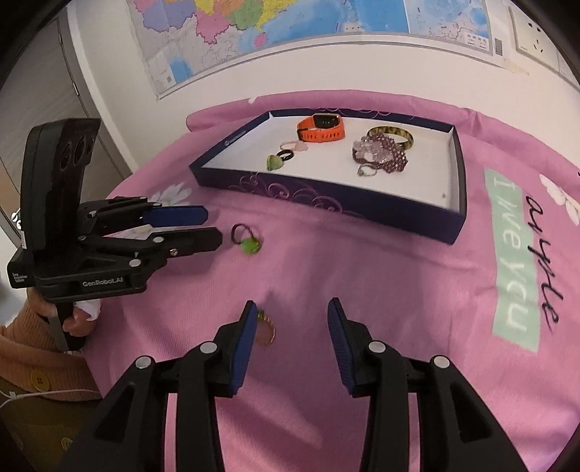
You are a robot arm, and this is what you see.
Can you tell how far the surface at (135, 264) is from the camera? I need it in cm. Its depth is about 9.7 cm.
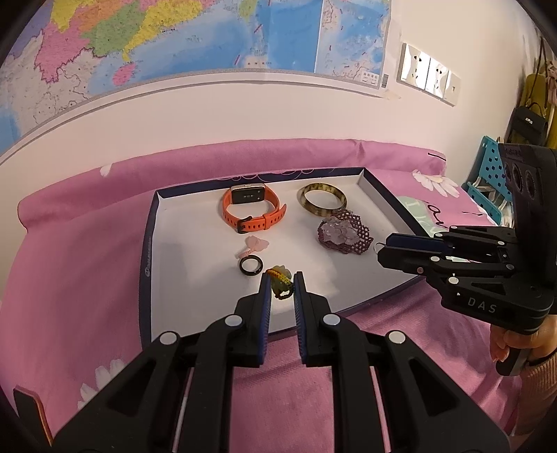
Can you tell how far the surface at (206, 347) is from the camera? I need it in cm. Its depth is about 6.2 cm.
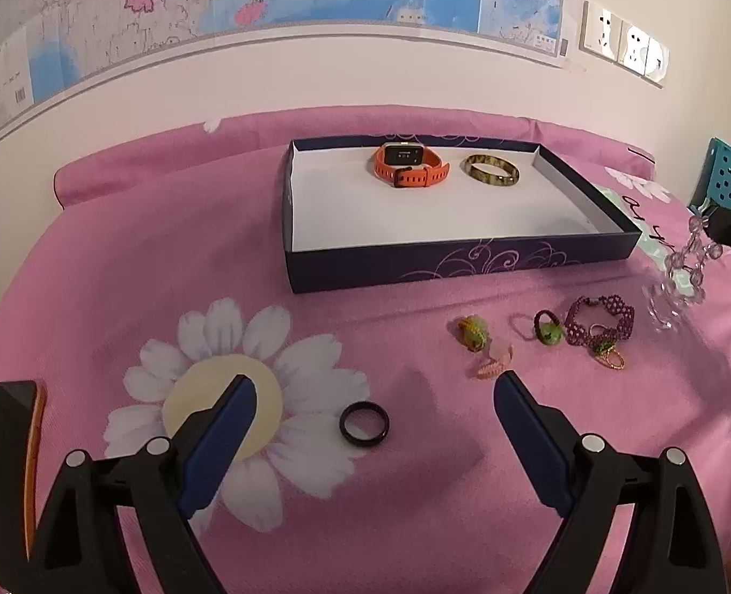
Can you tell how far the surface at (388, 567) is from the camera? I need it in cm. Its depth is about 9.5 cm.
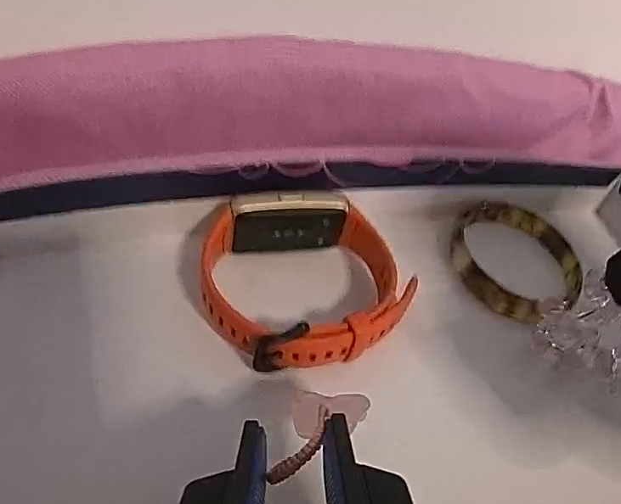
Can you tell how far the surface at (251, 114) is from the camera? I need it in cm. Its depth is about 23.7 cm.
